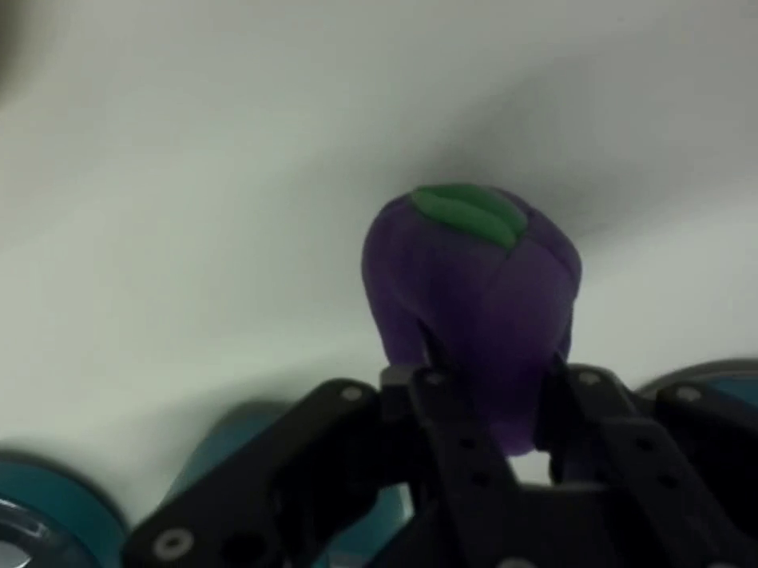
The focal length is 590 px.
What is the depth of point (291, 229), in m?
0.234
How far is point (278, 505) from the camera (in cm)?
9.3
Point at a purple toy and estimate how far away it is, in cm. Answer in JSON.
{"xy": [474, 280], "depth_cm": 14.1}
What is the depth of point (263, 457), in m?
0.101
